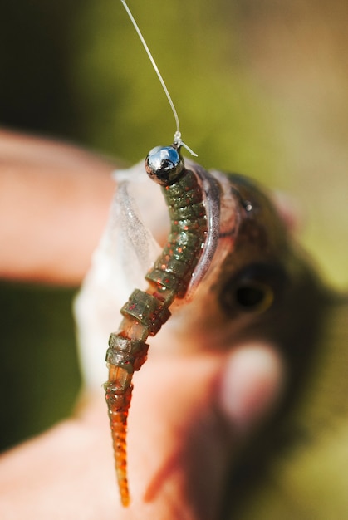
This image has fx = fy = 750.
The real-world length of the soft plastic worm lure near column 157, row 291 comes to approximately 5.0 centimeters.
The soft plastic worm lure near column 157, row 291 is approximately 0.7 centimeters in width.
